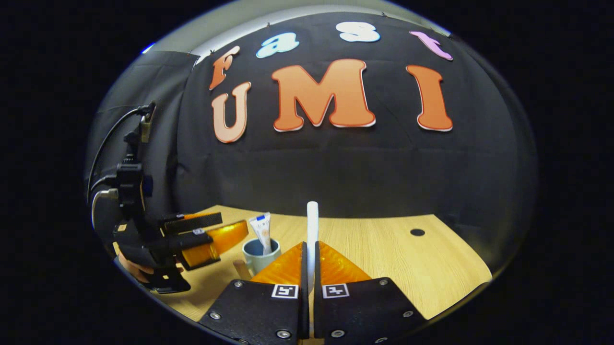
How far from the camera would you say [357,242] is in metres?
0.381

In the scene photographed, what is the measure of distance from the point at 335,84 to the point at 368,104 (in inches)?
5.65

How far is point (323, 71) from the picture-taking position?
44.0 centimetres

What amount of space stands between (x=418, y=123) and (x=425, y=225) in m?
0.402

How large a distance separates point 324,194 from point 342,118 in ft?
1.079

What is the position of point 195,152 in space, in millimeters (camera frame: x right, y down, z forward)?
(-714, -177, 760)

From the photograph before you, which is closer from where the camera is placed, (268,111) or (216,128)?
(268,111)

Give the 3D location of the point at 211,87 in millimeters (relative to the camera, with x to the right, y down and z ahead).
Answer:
(-596, -620, 636)

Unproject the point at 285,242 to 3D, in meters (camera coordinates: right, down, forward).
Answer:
(-0.068, 0.215, 0.401)

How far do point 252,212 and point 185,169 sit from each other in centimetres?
58.8

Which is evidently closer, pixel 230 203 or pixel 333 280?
pixel 333 280

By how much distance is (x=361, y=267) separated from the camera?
0.896 feet

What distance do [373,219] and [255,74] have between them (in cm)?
87.7

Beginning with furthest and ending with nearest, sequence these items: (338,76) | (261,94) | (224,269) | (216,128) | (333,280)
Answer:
1. (216,128)
2. (261,94)
3. (338,76)
4. (224,269)
5. (333,280)

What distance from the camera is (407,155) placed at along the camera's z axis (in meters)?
0.439

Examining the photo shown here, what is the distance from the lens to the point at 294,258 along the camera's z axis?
110 mm

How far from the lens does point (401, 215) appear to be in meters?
0.501

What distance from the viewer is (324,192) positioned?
58.3cm

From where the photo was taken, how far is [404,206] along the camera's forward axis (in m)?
0.488

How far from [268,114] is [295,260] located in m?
0.612

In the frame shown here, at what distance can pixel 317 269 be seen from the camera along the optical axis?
0.093m

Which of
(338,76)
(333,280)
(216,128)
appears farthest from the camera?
(216,128)

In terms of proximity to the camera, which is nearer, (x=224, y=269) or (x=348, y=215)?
(x=224, y=269)
